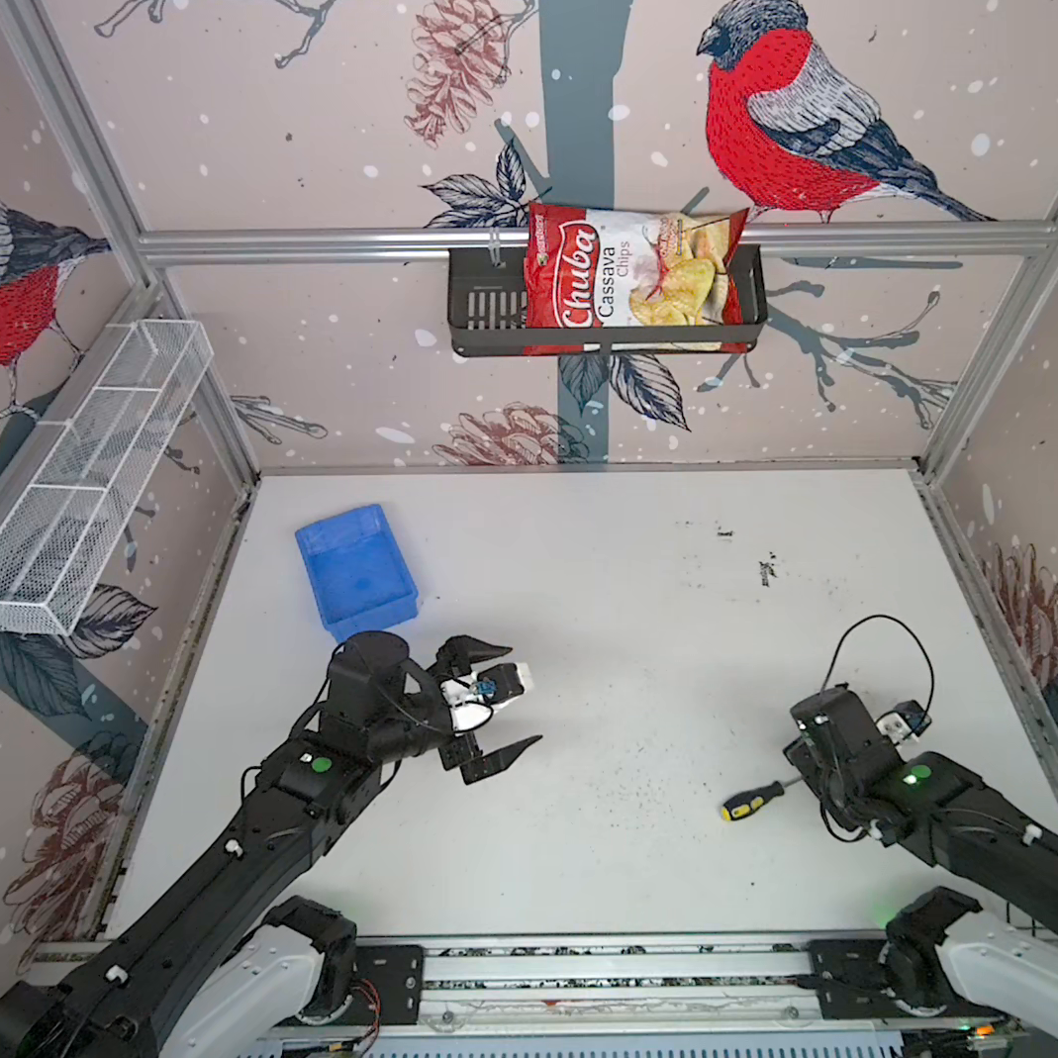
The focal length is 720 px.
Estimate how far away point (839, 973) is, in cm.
74.7
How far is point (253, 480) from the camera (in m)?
1.261
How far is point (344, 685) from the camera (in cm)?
60.5
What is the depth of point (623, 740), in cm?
92.3
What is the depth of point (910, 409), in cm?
119.4
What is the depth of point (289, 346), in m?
1.091
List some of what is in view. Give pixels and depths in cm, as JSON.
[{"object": "red cassava chips bag", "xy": [584, 266], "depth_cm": 88.9}]
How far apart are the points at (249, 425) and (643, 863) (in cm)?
91.1
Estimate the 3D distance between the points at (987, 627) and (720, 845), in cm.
53.6
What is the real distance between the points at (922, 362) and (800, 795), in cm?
68.3
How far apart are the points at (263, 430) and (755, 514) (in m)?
0.834
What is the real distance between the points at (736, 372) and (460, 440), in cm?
47.2
